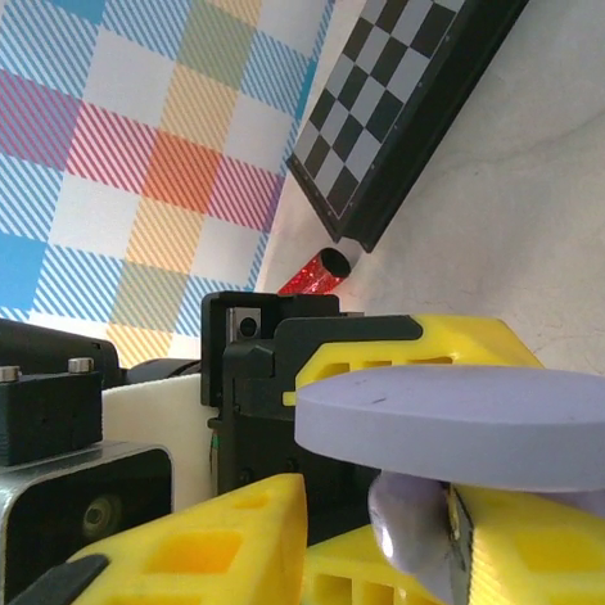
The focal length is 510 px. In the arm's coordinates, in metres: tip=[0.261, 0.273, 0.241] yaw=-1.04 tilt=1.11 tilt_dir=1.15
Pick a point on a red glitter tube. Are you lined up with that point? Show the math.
Red glitter tube: at (326, 270)
Where the gripper would land if lowered vertically: (387, 500)
Gap right in the image ≈ -0.300 m
Gap up in the image ≈ 0.214 m
Image right, in the arm's axes = (cos(yaw), sin(yaw)) = (cos(-1.04), sin(-1.04)) = (0.506, -0.862)
Image up, in the arm's axes = (-sin(yaw), cos(yaw)) = (0.862, 0.506)
Move = gap right · image right + gap up · image up = -0.300 · (0.506, -0.862) + 0.214 · (0.862, 0.506) = (0.033, 0.367) m
Goal = tip + move = (0.261, 0.273) + (0.033, 0.367) = (0.294, 0.640) m
Length of the move = √(0.033² + 0.367²) = 0.368 m
Lined up (within 0.02 m)? 0.368 ≥ 0.02, so no
